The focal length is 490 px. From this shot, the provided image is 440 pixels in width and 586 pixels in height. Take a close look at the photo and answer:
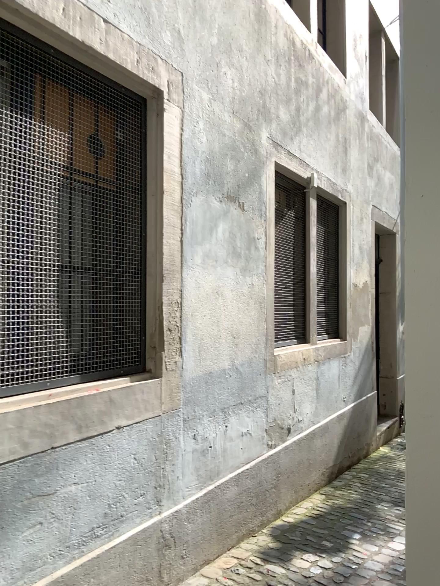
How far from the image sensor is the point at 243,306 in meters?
2.86

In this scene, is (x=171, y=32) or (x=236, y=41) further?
(x=236, y=41)

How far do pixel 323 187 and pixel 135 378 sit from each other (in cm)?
265

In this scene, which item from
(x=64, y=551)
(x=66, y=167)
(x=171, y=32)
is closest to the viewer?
(x=64, y=551)

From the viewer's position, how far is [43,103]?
190cm

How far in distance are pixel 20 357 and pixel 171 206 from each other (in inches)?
37.3

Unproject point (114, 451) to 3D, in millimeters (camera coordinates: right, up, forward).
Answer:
(-417, -626, 1918)

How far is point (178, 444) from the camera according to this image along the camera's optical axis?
7.52 feet

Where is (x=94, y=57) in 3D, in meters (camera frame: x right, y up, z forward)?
(-0.48, 0.89, 1.86)

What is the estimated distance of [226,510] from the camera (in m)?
2.63

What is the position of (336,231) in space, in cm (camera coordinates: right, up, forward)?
(109, 56, 458)

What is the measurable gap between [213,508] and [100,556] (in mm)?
793

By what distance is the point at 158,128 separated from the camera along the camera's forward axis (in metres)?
2.21

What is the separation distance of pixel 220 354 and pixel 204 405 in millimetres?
286

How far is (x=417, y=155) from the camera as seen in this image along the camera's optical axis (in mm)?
1242

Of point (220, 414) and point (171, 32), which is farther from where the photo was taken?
point (220, 414)

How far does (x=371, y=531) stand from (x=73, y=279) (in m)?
2.40

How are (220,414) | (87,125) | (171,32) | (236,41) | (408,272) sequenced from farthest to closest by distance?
1. (236,41)
2. (220,414)
3. (171,32)
4. (87,125)
5. (408,272)

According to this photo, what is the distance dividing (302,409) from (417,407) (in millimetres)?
2494

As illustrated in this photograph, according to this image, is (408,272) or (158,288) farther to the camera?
(158,288)

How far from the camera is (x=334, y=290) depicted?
14.9 feet

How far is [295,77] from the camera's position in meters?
3.60

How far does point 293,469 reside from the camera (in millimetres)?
3426
